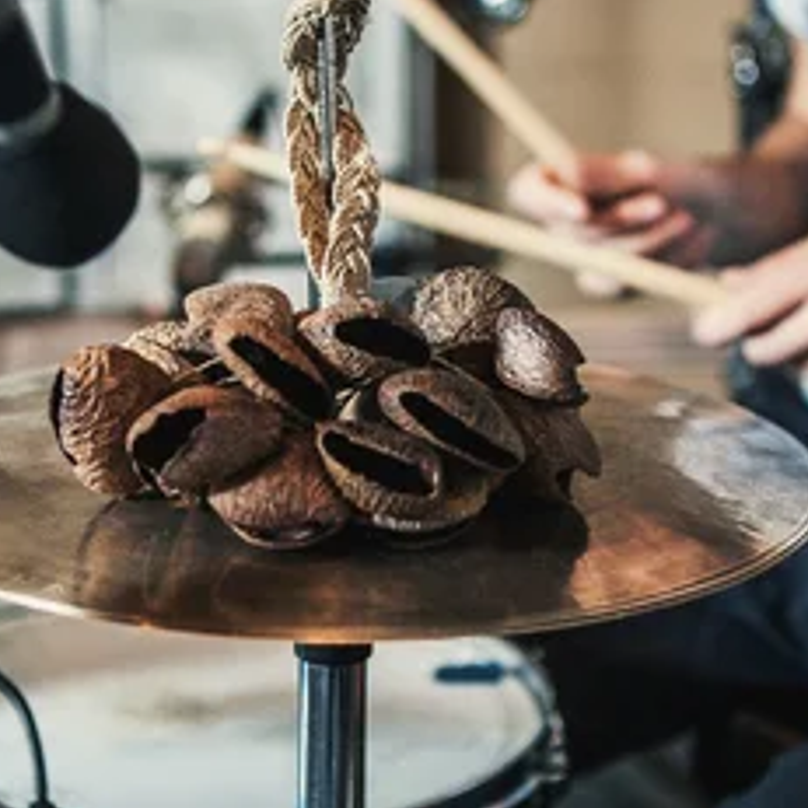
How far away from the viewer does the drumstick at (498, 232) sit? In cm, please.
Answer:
124.9 cm
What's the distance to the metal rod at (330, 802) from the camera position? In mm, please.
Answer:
983 mm
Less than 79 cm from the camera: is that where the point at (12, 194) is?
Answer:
no
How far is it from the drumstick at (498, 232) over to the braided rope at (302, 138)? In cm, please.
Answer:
25.9 cm
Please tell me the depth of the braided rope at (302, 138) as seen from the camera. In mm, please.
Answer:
1003 mm
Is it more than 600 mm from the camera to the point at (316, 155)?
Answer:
yes
